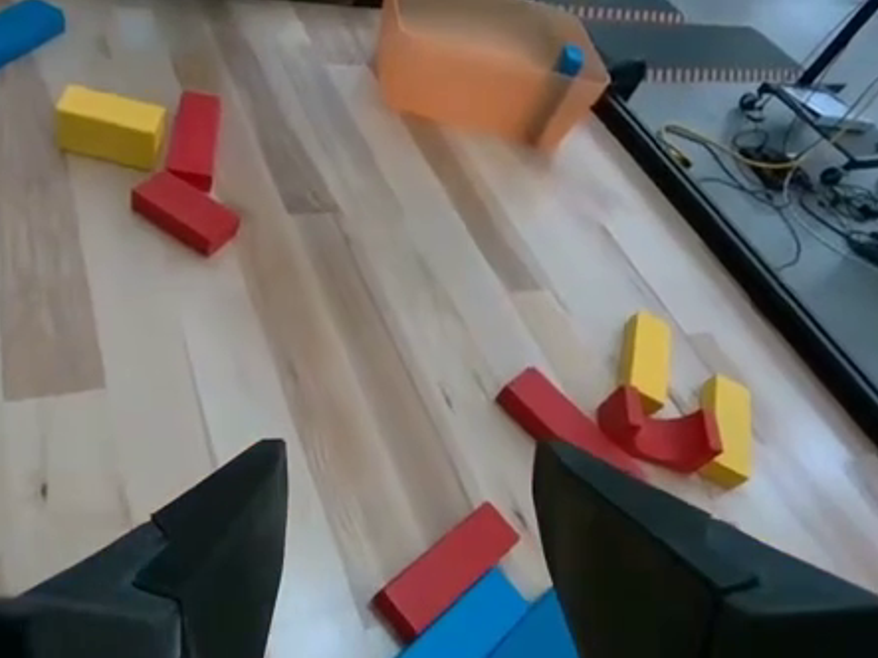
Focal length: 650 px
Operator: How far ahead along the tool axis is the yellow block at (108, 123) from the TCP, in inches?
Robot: 12.7 inches
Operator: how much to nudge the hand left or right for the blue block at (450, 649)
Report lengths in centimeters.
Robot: 3.2 centimeters right
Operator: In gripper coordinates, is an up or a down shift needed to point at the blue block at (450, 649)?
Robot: down
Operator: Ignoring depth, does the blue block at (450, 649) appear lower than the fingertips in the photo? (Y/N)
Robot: Y
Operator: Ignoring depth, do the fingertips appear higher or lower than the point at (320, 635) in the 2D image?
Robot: higher
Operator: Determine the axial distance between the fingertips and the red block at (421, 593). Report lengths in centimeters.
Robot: 13.3 centimeters
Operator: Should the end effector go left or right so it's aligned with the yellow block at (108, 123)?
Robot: left
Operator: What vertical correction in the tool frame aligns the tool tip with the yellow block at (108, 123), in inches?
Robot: 2.0 inches up
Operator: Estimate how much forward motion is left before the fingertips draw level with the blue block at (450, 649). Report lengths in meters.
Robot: 0.115 meters
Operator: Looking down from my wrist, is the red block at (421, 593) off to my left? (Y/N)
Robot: N
